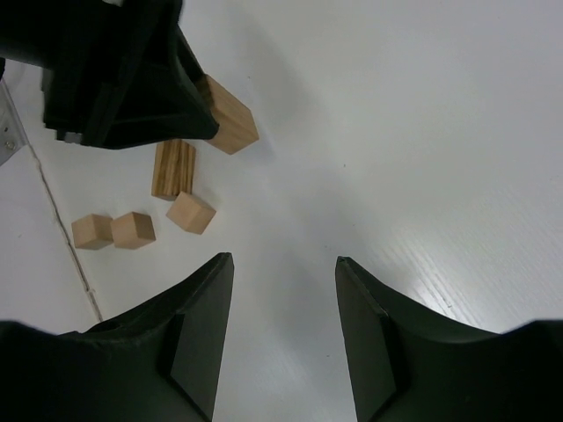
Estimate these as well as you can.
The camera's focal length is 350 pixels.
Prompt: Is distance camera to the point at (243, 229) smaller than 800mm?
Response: yes

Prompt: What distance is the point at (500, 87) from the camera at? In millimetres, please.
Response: Somewhere near 300mm.

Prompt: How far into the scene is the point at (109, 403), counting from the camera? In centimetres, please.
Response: Maybe 5.3cm.

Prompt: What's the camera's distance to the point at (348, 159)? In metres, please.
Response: I'd estimate 0.328m.

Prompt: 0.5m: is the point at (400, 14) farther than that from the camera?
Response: no

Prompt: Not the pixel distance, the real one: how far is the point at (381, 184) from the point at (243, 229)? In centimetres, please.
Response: I'd say 14.0cm.

